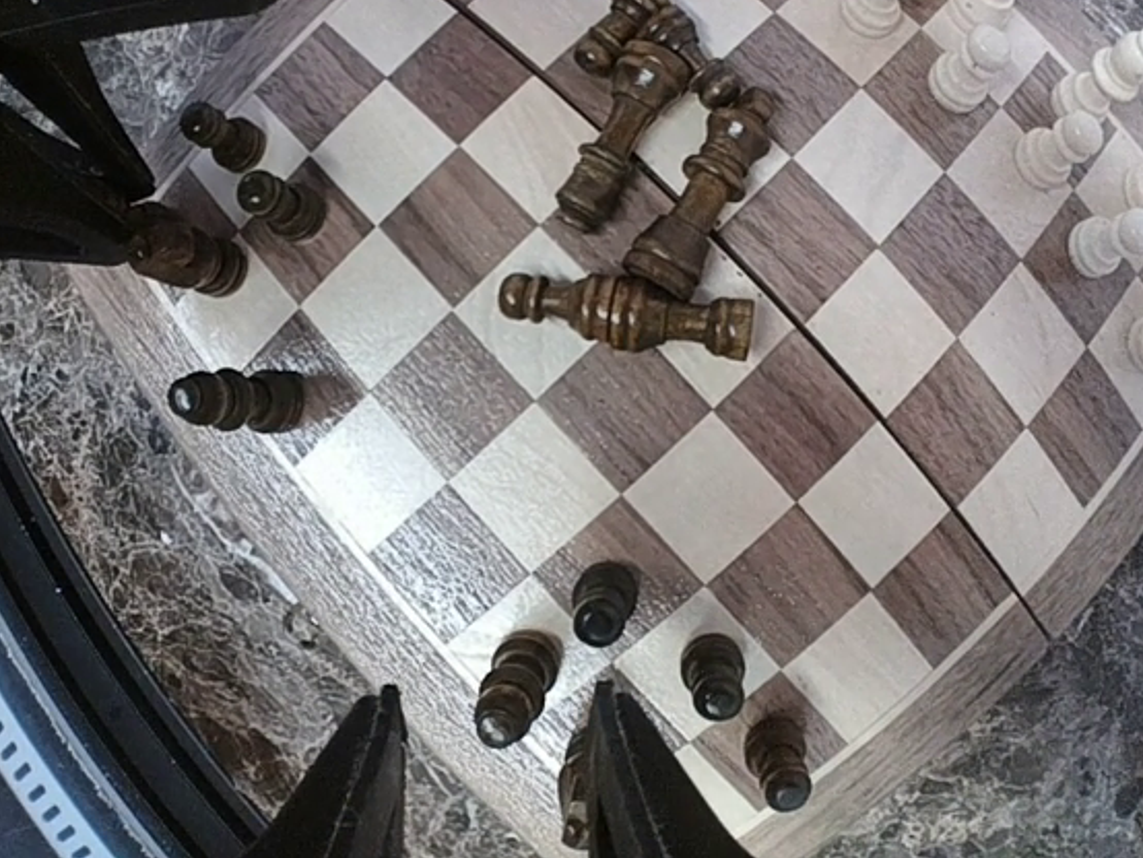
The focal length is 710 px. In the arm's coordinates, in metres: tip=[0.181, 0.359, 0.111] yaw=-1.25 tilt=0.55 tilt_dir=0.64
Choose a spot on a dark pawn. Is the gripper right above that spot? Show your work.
Dark pawn: pixel (605, 592)
Where the gripper would land: (552, 599)
Error right in the image ≈ 0.014 m
Error up in the image ≈ 0.007 m
Image right, in the arm's axes = (cos(yaw), sin(yaw)) = (cos(-1.25), sin(-1.25)) = (0.315, -0.949)
Image up, in the arm's axes = (-sin(yaw), cos(yaw)) = (0.949, 0.315)
Move = error right · image right + error up · image up = 0.014 · (0.315, -0.949) + 0.007 · (0.949, 0.315) = (0.011, -0.011) m
Target = tip + move = (0.181, 0.359) + (0.011, -0.011) = (0.192, 0.348) m
Length of the move = √(0.011² + (-0.011)²) = 0.016 m
Lined up (within 0.02 m)? 0.016 < 0.02, so yes
